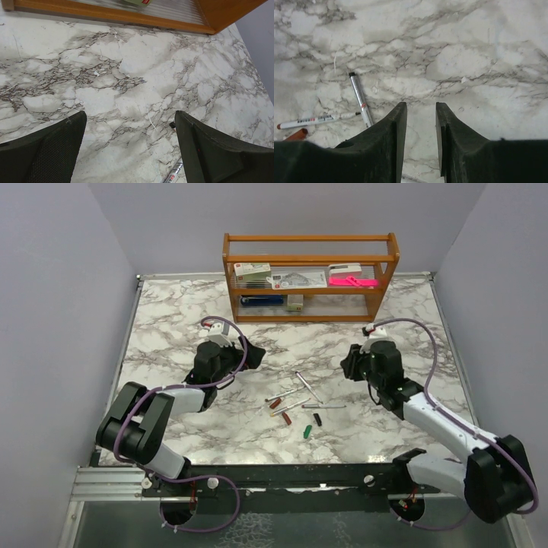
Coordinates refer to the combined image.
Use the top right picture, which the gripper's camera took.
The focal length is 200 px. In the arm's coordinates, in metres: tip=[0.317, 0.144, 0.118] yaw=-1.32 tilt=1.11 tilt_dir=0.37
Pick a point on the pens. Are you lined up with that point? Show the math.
Pens: pixel (316, 119)
Spot straight below the gripper: (443, 113)
Offset right in the image ≈ -0.179 m
Offset up in the image ≈ -0.006 m
Image right, in the arm's axes = (cos(yaw), sin(yaw)) = (cos(-1.32), sin(-1.32)) = (0.248, -0.969)
Image up, in the arm's axes = (-sin(yaw), cos(yaw)) = (0.969, 0.248)
Move = offset right × image right + offset up × image up = -0.179 × (0.248, -0.969) + (-0.006) × (0.969, 0.248) = (-0.050, 0.172) m
Goal = tip + move = (0.317, 0.144) + (-0.050, 0.172) = (0.267, 0.316) m
Distance to move = √((-0.050)² + 0.172²) = 0.179 m
Lined up (within 0.02 m)? 0.179 ≥ 0.02, so no
